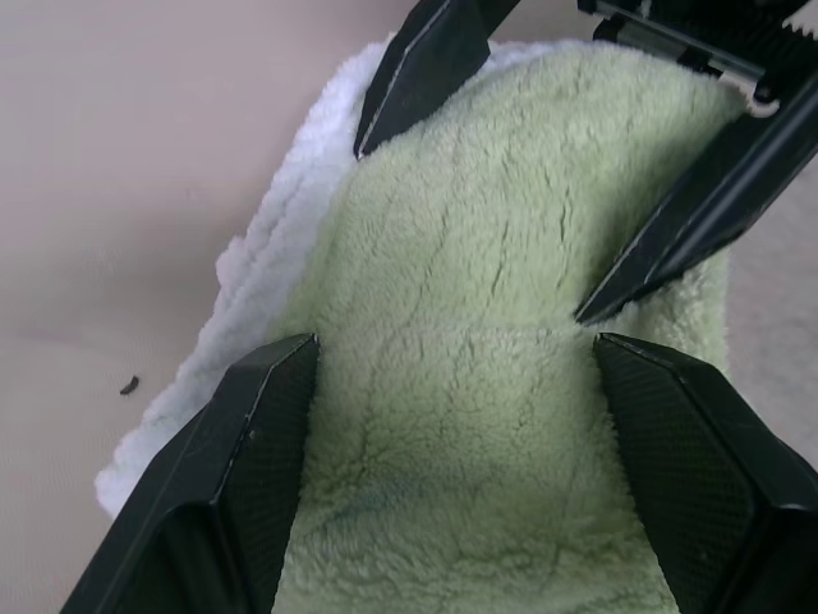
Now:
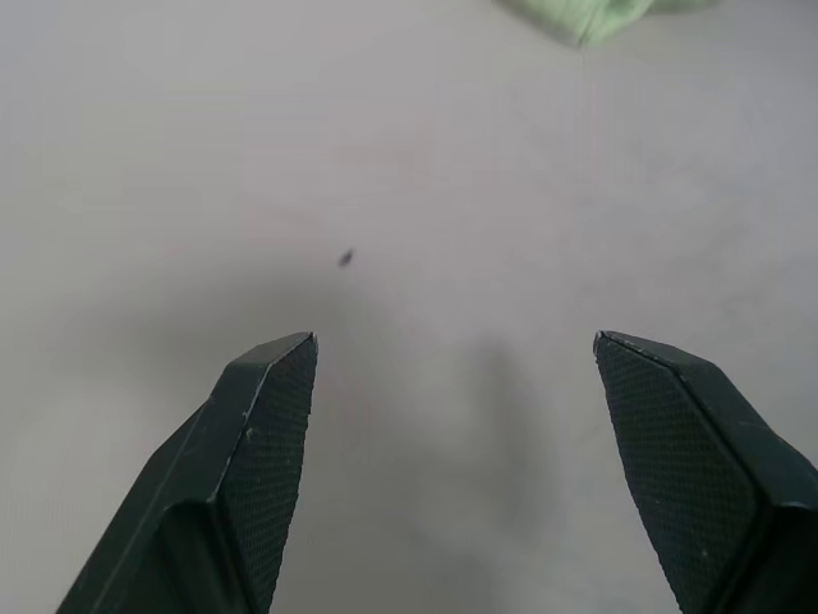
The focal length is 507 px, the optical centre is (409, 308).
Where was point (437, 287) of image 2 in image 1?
hidden
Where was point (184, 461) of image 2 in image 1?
on the gripper
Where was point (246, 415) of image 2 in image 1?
on the gripper
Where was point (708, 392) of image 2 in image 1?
on the gripper
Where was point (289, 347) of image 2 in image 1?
on the gripper
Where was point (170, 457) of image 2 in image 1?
on the gripper
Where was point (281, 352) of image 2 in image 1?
on the gripper
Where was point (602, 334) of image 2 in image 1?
on the gripper
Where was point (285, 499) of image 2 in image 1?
on the gripper
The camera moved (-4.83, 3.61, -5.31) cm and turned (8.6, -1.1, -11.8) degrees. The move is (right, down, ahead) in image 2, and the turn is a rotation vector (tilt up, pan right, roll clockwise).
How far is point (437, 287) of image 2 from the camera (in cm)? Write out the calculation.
Match in image 1: hidden, so can't triangulate
Depth by eye ≈ 16.7 cm
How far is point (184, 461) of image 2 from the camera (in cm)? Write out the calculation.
Match in image 1: it moves with the camera, so can't triangulate
Depth by eye ≈ 6.2 cm
